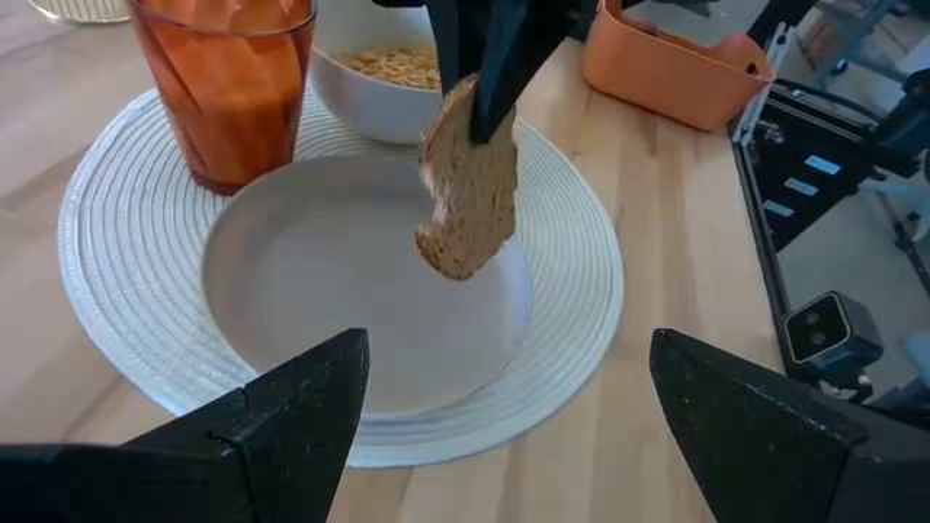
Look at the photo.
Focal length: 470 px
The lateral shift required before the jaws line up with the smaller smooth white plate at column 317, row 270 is 9.8 centimeters to the left.
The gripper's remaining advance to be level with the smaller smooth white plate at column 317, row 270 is 15.8 centimeters.
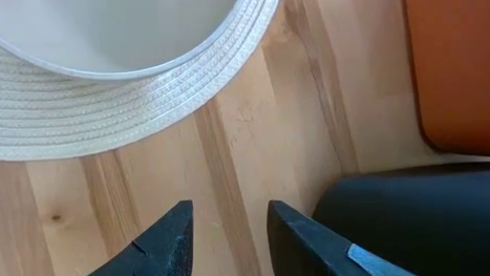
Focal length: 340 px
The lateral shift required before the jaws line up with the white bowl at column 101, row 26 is 8.0 centimeters to the left.
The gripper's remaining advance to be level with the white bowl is 14.5 centimeters.
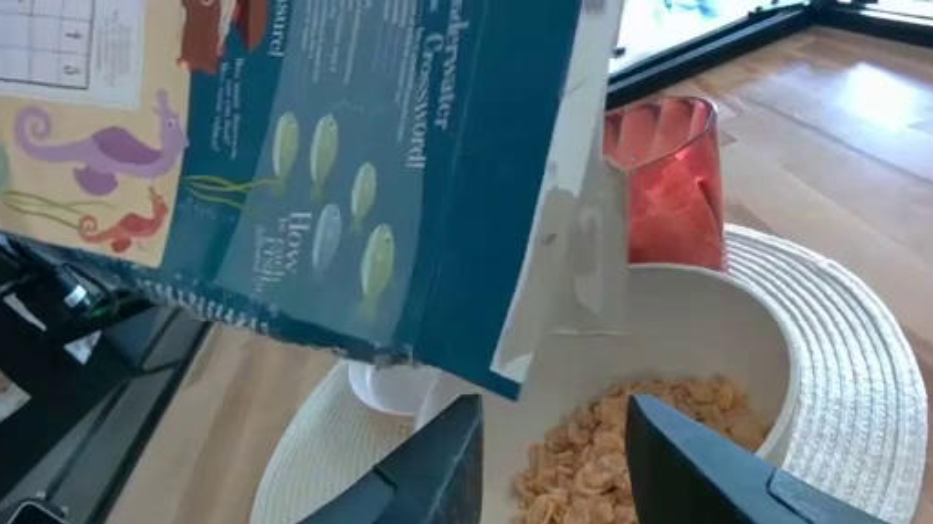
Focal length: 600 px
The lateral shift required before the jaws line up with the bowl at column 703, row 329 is 7.1 centimeters to the right.
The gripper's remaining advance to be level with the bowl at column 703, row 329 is 14.5 centimeters.
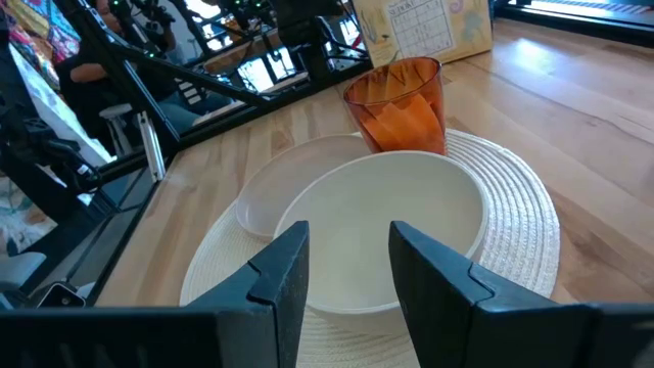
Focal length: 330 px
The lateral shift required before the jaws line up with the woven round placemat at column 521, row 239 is 14.0 centimeters to the right.
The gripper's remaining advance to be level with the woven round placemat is 12.7 centimeters.
